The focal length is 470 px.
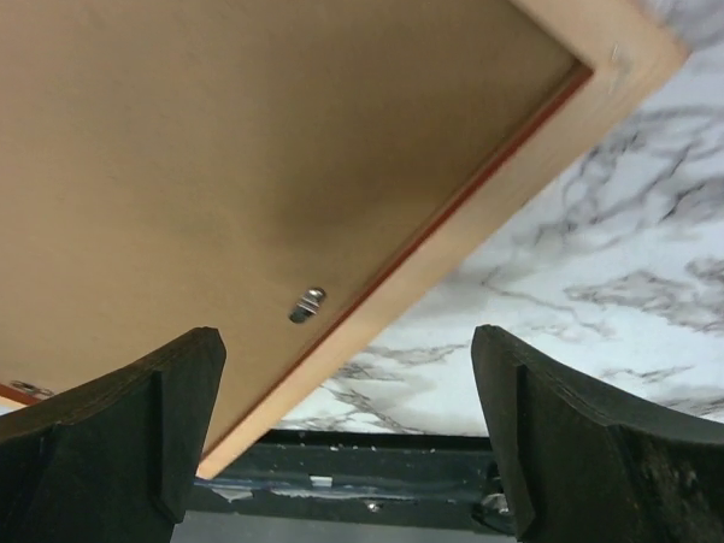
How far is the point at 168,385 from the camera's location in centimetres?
10.8

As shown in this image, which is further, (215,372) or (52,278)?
(52,278)

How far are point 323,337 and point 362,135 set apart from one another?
3.77 inches

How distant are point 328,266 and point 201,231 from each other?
1.90 inches

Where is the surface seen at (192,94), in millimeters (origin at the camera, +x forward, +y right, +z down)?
(138, -50, -52)

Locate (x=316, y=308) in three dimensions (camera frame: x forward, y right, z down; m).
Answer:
(0.195, -0.019, 0.015)

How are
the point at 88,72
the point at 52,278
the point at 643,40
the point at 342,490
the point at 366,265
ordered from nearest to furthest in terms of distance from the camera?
the point at 643,40 → the point at 88,72 → the point at 366,265 → the point at 52,278 → the point at 342,490

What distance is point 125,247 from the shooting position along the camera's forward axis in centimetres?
18.6

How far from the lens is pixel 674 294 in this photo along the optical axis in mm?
174

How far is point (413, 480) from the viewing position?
1.033ft

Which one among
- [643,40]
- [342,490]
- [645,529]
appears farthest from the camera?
[342,490]

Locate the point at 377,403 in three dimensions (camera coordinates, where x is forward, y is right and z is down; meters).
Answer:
(0.256, 0.009, 0.072)

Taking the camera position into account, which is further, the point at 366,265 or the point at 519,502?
the point at 366,265

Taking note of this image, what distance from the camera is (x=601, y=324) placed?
0.190 m

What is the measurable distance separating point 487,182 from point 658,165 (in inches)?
2.09

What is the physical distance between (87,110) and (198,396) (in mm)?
95

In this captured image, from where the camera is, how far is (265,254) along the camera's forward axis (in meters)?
0.178

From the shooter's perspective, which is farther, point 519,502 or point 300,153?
point 300,153

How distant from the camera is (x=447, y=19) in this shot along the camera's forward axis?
117 millimetres

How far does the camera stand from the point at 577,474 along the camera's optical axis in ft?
0.256

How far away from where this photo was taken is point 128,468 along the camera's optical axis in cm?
9.1

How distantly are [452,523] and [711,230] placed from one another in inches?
11.35

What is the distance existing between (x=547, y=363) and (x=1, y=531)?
10.0 cm
